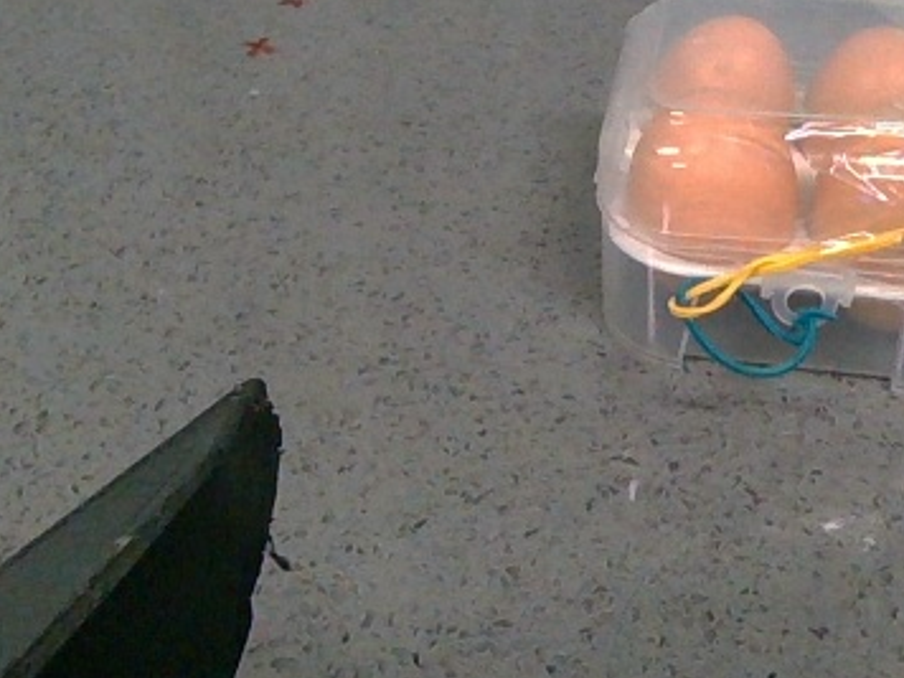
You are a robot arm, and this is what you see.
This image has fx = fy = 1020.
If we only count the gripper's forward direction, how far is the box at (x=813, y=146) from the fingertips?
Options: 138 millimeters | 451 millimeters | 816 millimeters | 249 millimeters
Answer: 138 millimeters
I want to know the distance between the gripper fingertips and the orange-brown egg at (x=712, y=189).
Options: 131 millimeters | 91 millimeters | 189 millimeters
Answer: 131 millimeters
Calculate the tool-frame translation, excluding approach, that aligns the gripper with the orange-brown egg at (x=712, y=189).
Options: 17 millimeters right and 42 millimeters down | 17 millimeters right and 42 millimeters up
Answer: 17 millimeters right and 42 millimeters down
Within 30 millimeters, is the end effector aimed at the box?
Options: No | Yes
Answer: No
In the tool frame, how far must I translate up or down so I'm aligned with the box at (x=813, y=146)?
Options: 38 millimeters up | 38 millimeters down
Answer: 38 millimeters down
